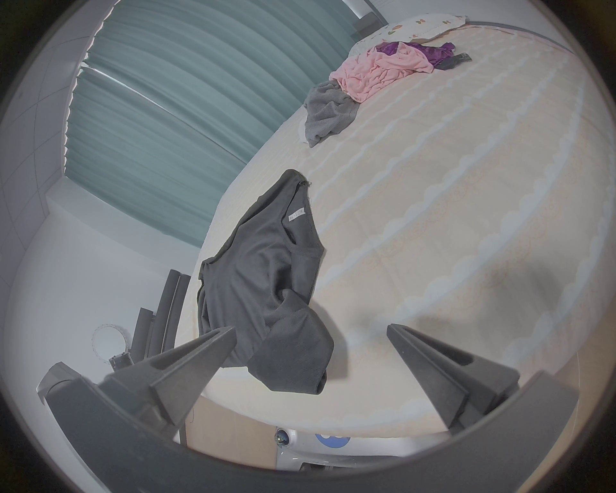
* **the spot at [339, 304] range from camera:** 17.0cm
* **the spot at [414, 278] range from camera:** 12.8cm
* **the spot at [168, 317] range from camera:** 159.2cm
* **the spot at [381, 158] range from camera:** 21.1cm
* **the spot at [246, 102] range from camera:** 110.0cm
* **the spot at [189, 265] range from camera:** 215.2cm
